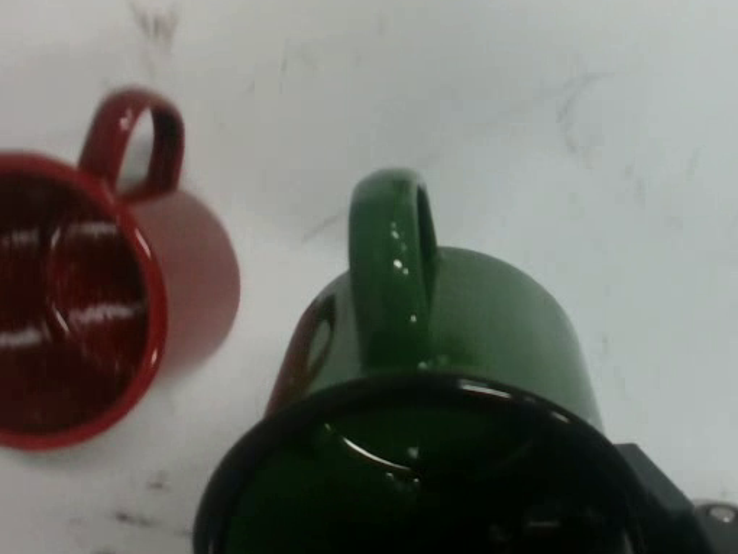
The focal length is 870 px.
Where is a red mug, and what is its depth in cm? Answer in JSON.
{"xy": [120, 287], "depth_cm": 38.9}
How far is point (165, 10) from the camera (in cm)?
37.1
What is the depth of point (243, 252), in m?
0.38
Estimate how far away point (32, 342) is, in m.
0.38
